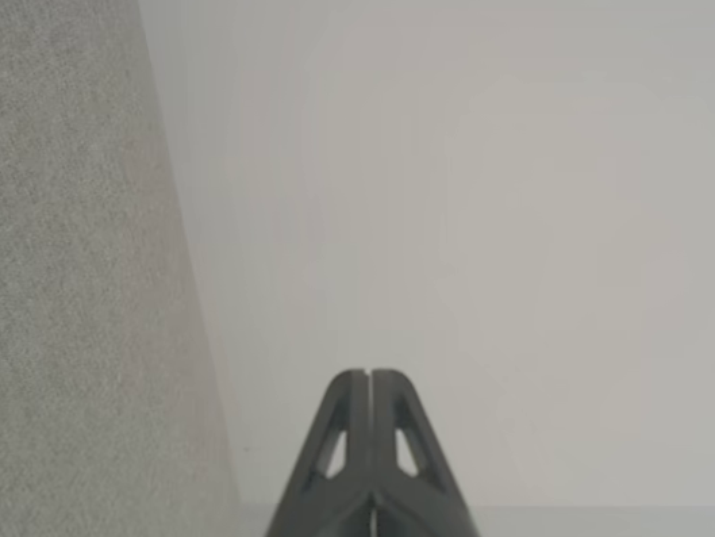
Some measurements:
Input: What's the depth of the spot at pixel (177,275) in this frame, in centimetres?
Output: Roughly 39.0 cm.
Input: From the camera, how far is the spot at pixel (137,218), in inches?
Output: It's roughly 13.0 in from the lens.
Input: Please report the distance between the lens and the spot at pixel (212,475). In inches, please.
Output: Maybe 17.3 in.
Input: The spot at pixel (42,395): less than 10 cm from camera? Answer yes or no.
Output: no
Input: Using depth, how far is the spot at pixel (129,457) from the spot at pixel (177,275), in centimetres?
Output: Roughly 12.0 cm in a straight line.
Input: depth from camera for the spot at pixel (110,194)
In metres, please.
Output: The spot at pixel (110,194) sits about 0.300 m away.
